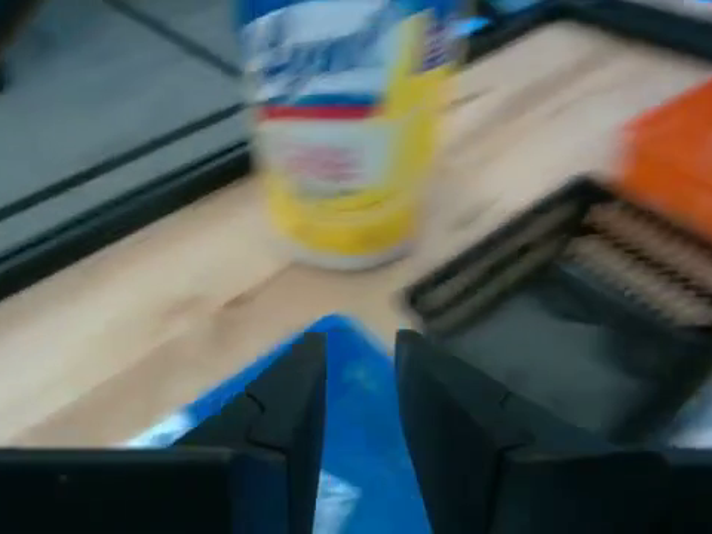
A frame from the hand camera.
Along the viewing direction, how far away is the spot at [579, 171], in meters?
0.392 meters
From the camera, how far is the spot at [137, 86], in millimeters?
2310 millimeters
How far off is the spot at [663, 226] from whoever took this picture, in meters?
0.274 meters
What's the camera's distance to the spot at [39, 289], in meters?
0.296 meters
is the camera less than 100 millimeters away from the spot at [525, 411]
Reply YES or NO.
YES
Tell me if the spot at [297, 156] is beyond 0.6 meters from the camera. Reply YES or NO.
NO
